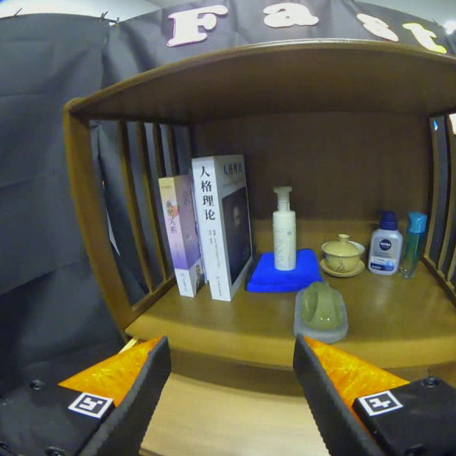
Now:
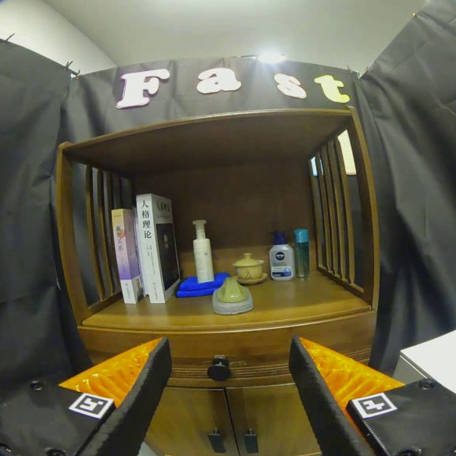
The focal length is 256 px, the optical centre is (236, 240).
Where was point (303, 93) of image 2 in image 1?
[394, 36]
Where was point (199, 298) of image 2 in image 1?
[275, 298]
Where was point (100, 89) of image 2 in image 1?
[146, 31]
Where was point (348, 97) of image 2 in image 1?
[445, 49]
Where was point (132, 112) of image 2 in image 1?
[188, 49]
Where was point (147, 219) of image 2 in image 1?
[209, 192]
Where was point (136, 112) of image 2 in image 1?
[192, 49]
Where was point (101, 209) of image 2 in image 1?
[146, 177]
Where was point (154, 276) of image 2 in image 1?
[217, 269]
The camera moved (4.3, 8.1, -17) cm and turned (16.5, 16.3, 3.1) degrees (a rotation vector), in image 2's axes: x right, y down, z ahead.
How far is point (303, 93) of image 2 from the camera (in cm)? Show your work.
Same point in image 1: (394, 36)
Lens distortion: too large to triangulate
Estimated depth ≈ 123.7 cm
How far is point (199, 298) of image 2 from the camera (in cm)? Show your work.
Same point in image 1: (275, 298)
Lens distortion: too large to triangulate
Estimated depth ≈ 54.9 cm
